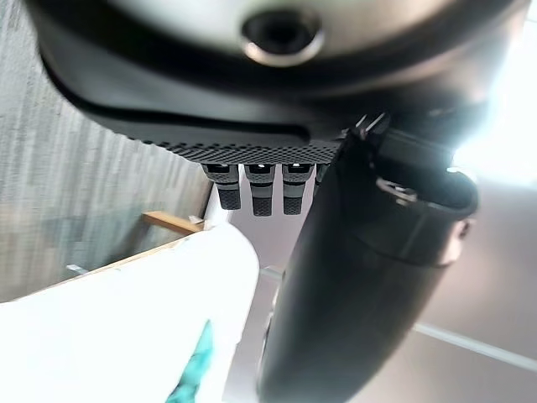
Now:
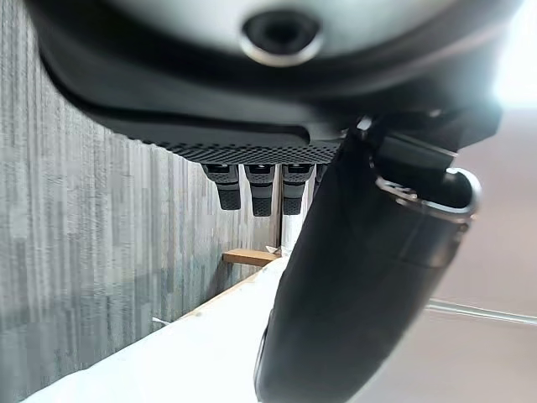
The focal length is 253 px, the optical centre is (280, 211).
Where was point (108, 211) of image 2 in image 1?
[30, 148]
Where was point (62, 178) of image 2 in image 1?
out of view
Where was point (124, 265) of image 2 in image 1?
[35, 205]
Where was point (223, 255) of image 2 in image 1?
[143, 215]
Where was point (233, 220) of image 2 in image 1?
[161, 183]
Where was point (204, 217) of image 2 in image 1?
[131, 174]
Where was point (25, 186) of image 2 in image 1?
out of view
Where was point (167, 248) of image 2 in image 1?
[84, 197]
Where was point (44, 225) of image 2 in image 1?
out of view
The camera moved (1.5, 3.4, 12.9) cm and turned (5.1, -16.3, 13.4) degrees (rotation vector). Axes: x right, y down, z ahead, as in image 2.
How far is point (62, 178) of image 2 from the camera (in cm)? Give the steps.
In image 1: out of view, so can't triangulate
Depth by eye ≈ 60.6 cm
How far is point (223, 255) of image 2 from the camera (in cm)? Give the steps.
In image 1: (143, 215)
Lens distortion: small
Without the rotation = (143, 215) rotated by (-5.1, 16.3, -13.4) degrees = (231, 257)
Parallax in x = 231 − 223 = 8 px, too small to triangulate
Depth by eye ≈ 127.8 cm
